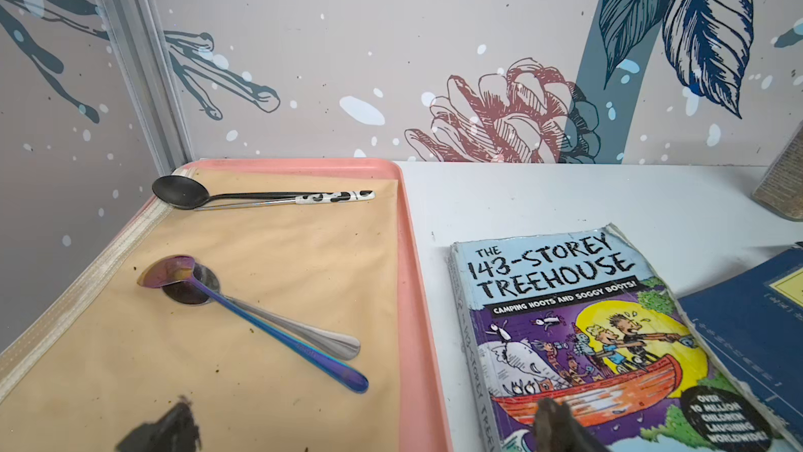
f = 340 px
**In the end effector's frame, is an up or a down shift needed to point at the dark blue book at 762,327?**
The gripper should go down.

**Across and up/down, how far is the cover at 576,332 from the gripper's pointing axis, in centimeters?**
The gripper should go 13.8 centimeters right and 6.8 centimeters down.

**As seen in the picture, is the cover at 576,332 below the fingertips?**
No.

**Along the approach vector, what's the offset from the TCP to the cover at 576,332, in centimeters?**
That'd be 10.2 centimeters.

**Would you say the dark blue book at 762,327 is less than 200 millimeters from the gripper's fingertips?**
No

